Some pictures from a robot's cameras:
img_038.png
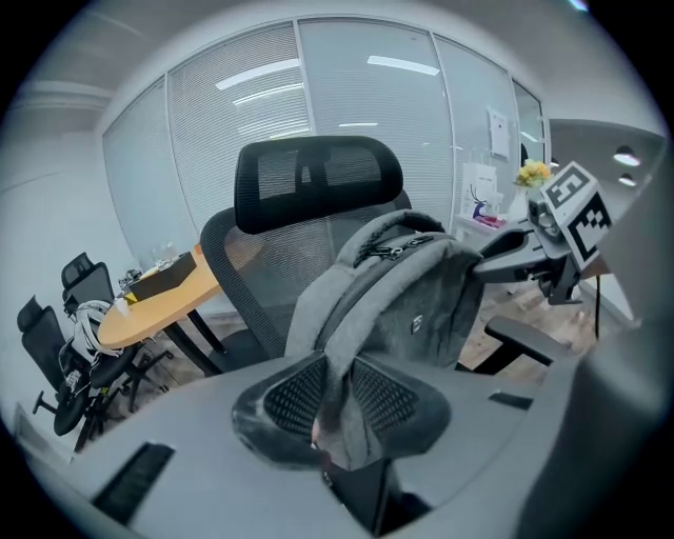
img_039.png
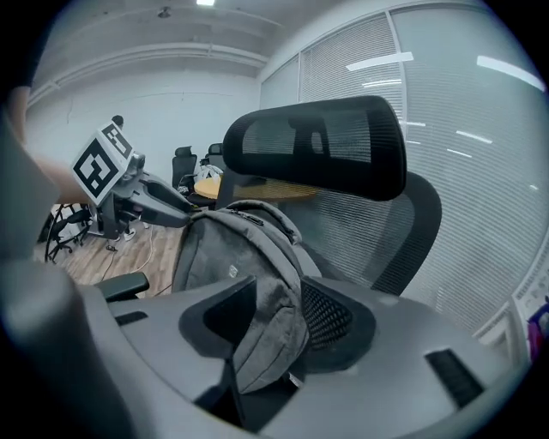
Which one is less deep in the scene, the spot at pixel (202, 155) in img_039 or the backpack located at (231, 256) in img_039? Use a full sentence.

Of the spot at pixel (202, 155) in img_039 and the backpack located at (231, 256) in img_039, nearest the camera position is the backpack located at (231, 256) in img_039.

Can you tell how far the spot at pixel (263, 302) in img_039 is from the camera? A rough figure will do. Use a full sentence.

Along the camera's viewing axis, the spot at pixel (263, 302) in img_039 is 16 centimetres out.

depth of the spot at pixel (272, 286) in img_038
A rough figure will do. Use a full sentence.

The camera is separated from the spot at pixel (272, 286) in img_038 by 31 centimetres.

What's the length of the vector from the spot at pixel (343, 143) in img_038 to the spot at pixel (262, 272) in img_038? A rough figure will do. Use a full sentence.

The straight-line distance between the spot at pixel (343, 143) in img_038 and the spot at pixel (262, 272) in img_038 is 32 centimetres.

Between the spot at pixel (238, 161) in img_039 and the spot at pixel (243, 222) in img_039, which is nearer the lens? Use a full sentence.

Checking the spot at pixel (243, 222) in img_039 against the spot at pixel (238, 161) in img_039, the one with less depth is the spot at pixel (243, 222) in img_039.

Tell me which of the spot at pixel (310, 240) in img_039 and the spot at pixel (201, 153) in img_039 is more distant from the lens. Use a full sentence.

In terms of distance to the camera, between the spot at pixel (310, 240) in img_039 and the spot at pixel (201, 153) in img_039 the larger belongs to the spot at pixel (201, 153) in img_039.

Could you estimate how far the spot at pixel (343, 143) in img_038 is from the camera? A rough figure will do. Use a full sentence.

The camera depth at the spot at pixel (343, 143) in img_038 is 29 centimetres.

